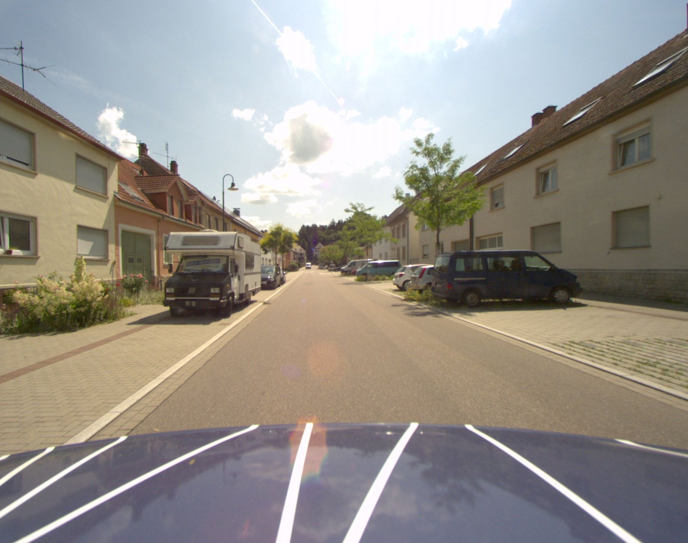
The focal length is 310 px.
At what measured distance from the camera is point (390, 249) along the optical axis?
47622 millimetres

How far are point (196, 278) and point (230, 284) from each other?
3.49ft

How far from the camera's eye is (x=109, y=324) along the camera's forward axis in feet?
26.5

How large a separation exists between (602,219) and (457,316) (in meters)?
8.85

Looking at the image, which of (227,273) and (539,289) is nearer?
(227,273)

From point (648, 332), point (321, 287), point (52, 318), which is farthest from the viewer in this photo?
point (321, 287)

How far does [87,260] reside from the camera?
11.8 meters

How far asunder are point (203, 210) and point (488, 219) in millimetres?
21450

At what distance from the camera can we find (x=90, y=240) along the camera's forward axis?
1190cm

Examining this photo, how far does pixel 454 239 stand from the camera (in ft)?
89.1

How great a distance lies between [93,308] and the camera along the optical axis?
7570 millimetres

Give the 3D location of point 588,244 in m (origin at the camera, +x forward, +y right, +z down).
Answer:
(14.80, 10.44, -1.17)

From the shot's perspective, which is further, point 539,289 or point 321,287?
point 321,287

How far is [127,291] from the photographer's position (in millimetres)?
12589

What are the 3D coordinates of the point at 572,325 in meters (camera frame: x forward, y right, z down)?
(8.51, 5.62, 1.34)

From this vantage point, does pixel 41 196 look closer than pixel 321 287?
Yes

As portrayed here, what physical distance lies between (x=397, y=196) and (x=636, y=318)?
350 inches

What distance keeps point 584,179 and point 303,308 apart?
534 inches

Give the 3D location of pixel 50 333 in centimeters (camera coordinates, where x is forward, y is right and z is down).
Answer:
(698, -739, 155)

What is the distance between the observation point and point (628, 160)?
44.6ft

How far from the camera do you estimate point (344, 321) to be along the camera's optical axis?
8.94m

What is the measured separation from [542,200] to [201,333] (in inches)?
696

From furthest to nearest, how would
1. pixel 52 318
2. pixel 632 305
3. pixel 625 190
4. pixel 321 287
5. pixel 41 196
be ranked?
1. pixel 321 287
2. pixel 625 190
3. pixel 632 305
4. pixel 41 196
5. pixel 52 318
